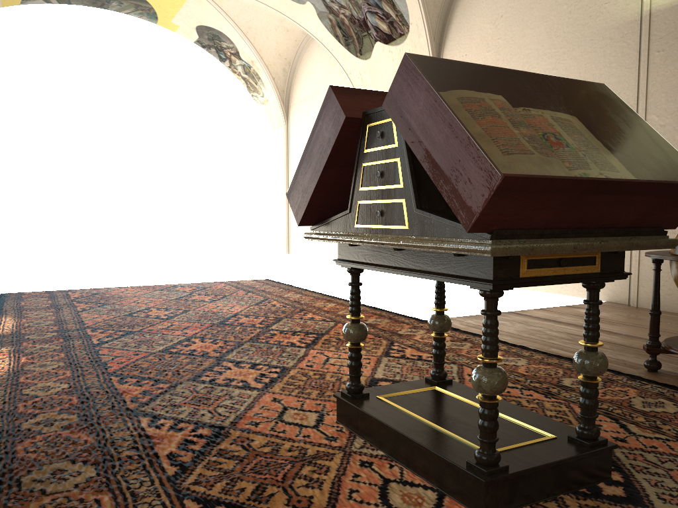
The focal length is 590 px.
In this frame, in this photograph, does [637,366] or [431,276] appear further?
[637,366]

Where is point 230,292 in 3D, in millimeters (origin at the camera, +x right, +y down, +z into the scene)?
(-1798, 435, 9692)

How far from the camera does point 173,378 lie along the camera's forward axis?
179 inches

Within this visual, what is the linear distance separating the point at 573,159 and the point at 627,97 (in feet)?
23.6

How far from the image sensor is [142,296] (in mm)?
9225

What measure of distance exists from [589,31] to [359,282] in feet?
24.6

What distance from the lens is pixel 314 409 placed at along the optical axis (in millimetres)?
3841

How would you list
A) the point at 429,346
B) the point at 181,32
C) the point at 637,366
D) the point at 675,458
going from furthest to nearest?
the point at 181,32 > the point at 429,346 > the point at 637,366 > the point at 675,458

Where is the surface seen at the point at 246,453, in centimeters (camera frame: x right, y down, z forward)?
(-49, 100, 313)

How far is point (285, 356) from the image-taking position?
207 inches

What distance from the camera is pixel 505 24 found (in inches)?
410

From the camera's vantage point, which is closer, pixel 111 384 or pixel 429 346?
pixel 111 384

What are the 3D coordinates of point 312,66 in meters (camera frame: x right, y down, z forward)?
(-0.77, -5.88, 17.31)

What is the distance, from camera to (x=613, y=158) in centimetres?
240

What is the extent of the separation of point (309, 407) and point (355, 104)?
1986mm

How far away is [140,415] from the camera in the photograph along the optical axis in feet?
12.2

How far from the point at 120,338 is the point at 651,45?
772 cm

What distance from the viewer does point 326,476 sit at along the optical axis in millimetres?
2850

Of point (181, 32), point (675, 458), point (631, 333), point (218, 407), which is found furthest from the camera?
point (181, 32)

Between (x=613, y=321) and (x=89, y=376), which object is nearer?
(x=89, y=376)

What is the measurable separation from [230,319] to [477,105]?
17.6ft

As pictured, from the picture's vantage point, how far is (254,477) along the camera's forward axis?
2.84 meters

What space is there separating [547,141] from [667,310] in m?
6.74
